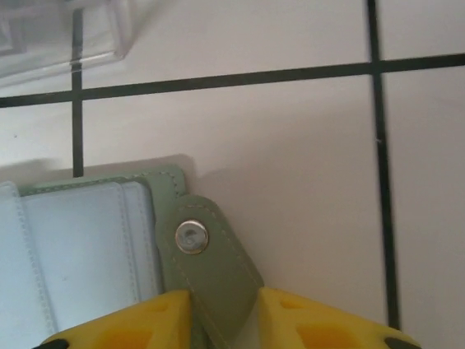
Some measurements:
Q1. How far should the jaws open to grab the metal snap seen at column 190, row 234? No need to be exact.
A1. about 1 cm

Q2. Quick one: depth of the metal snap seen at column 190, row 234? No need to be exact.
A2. about 10 cm

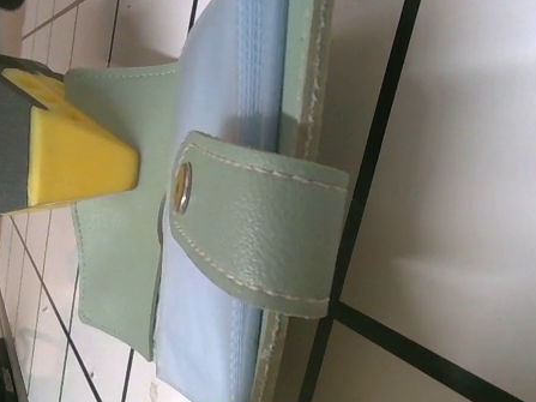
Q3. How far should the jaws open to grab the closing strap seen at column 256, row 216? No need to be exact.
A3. about 2 cm

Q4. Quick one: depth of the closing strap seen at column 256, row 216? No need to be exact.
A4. about 7 cm

